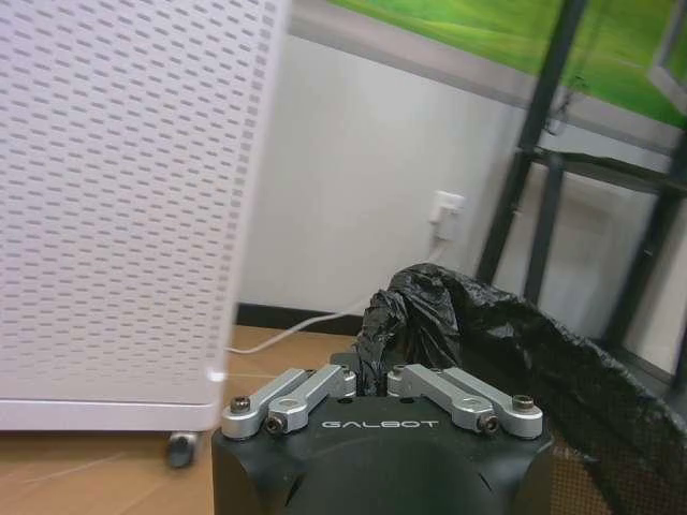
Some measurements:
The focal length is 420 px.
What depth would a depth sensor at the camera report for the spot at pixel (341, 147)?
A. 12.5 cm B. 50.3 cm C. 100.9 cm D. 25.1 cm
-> C
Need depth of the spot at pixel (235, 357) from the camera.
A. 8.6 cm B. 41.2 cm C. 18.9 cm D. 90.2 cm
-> D
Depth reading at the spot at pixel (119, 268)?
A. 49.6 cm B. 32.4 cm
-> A
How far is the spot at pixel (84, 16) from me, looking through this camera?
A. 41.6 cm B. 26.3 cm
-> A
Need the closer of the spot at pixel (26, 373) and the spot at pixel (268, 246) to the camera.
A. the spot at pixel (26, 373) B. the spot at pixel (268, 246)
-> A
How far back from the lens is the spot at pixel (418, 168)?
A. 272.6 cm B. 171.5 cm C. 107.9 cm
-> C
